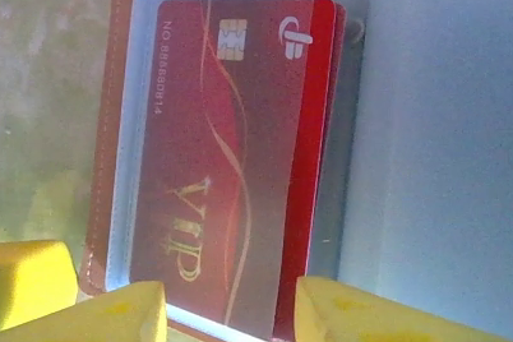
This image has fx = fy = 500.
* **the red credit card seen at (x=241, y=66) max extent:** 0.084 metres
* **the red credit card seen at (x=241, y=66) range from camera:** 0.130 metres
